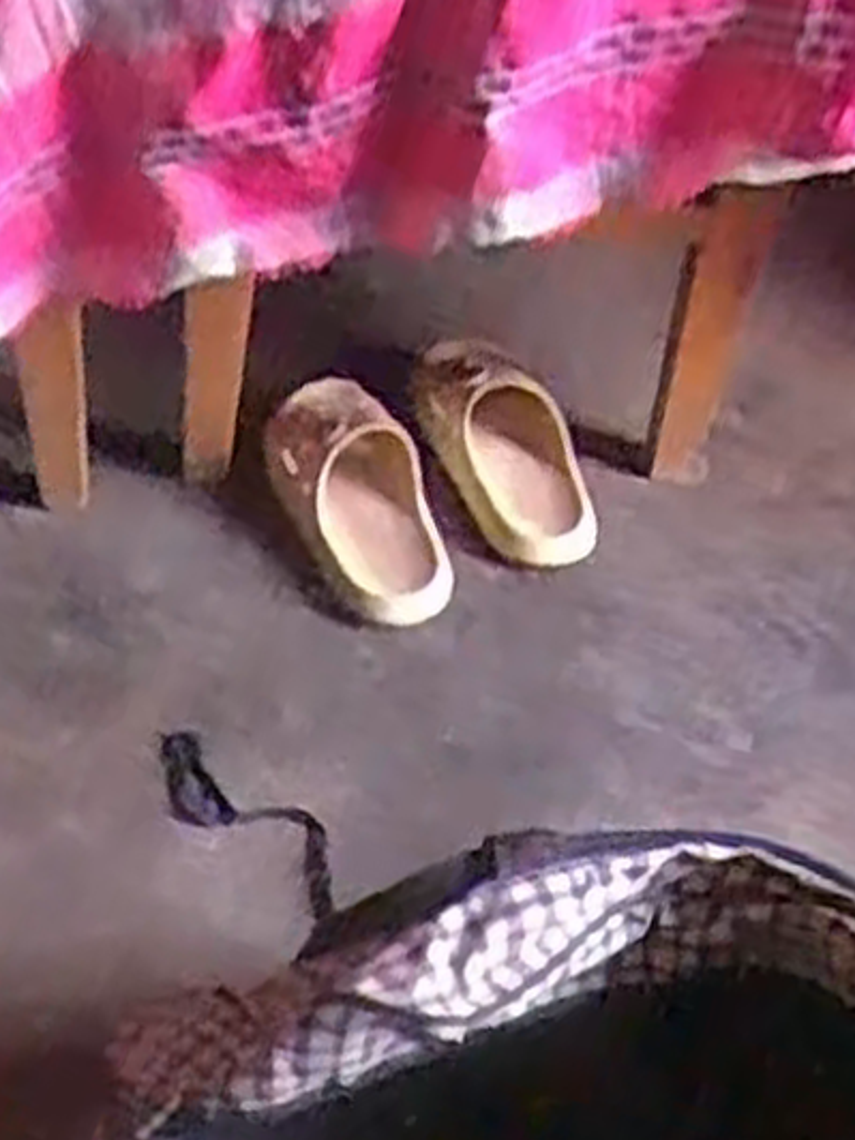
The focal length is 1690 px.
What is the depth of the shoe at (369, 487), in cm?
121.7
